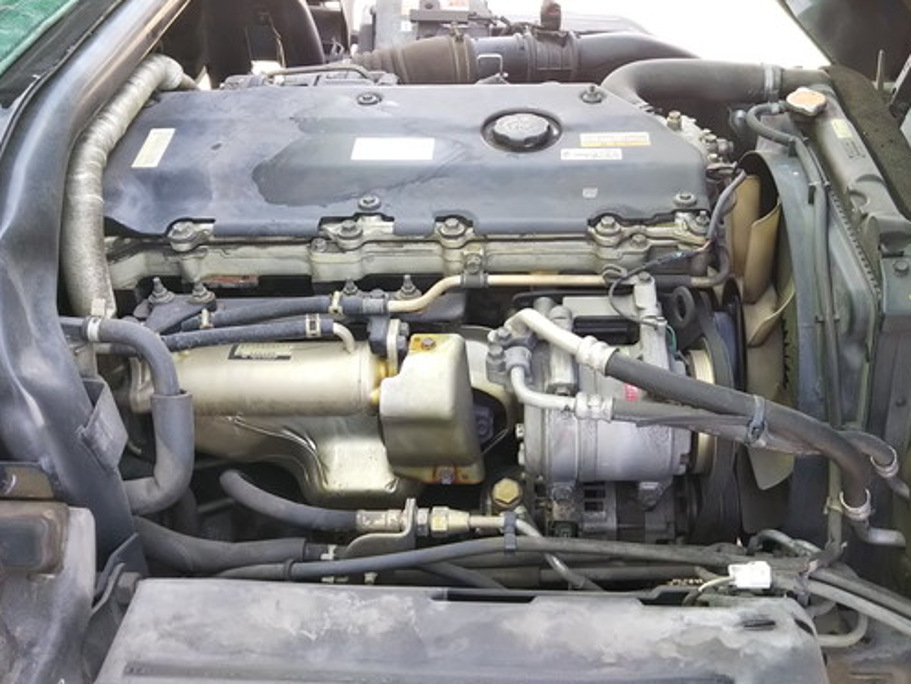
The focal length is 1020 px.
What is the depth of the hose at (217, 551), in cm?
105.0
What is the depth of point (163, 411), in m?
0.950
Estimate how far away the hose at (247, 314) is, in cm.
105.0
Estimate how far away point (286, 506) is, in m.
1.045
